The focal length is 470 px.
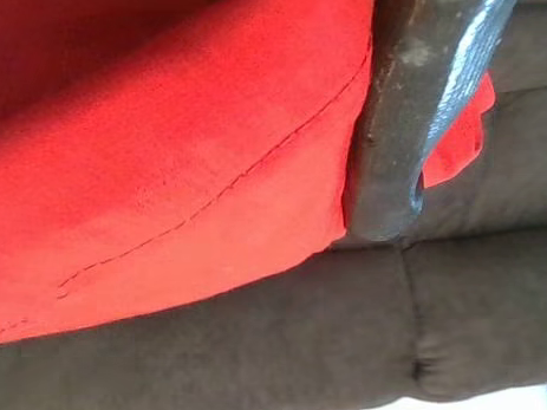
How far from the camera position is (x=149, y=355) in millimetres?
527

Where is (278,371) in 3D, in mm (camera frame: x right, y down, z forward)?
(5, 200, 548)

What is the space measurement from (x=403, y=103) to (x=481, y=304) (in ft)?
1.994

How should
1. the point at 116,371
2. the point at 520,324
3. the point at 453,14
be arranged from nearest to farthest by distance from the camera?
the point at 453,14 < the point at 116,371 < the point at 520,324

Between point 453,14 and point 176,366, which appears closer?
point 453,14

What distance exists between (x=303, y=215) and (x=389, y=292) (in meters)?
0.556

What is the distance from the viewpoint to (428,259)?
0.631m

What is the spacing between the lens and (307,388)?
1.827 feet

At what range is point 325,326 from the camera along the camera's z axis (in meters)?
0.566

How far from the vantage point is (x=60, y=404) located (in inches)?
20.11

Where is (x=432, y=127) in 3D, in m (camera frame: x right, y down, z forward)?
(0.022, -0.011, 0.064)

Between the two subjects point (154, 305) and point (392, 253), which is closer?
point (154, 305)

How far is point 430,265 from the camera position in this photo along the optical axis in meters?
0.626

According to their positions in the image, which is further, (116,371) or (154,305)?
(116,371)

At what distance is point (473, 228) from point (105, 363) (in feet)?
1.672

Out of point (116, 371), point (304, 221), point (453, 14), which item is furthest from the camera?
point (116, 371)

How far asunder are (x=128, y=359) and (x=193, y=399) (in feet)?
0.289

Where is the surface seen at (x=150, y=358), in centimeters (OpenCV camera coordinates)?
(-14.1, 17.6, 52.7)

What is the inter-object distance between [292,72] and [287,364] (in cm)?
53.6

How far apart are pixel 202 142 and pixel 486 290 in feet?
2.053

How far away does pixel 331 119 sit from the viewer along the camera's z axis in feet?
0.204

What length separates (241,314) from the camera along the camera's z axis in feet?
1.815

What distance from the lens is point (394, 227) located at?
8.9 cm
